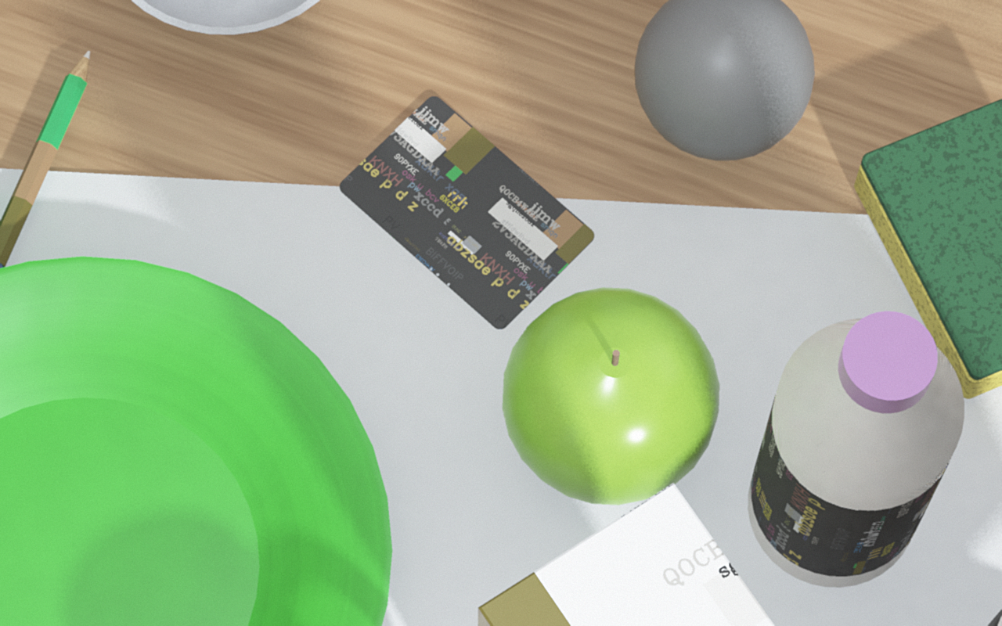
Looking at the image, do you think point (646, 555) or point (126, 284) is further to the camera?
point (126, 284)

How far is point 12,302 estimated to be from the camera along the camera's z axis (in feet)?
3.619

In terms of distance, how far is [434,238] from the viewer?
1132 mm

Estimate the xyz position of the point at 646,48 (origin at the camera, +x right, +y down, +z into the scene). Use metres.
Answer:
(0.054, -0.098, 1.110)

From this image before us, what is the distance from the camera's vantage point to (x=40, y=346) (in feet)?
3.626

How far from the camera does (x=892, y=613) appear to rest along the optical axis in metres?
1.084

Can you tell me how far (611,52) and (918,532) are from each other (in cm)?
22.3

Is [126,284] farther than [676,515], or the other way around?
[126,284]

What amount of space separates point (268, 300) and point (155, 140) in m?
0.081

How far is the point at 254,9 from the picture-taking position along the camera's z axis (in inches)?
45.71

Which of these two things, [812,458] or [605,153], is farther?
[605,153]

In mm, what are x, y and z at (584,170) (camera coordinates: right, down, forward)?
(32, -55, 1146)

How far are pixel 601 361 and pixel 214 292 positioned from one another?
0.155 m

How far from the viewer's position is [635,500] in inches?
41.90

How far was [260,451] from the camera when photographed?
109.4 centimetres

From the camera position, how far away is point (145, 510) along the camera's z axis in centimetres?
109.1

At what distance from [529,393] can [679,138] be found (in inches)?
4.94
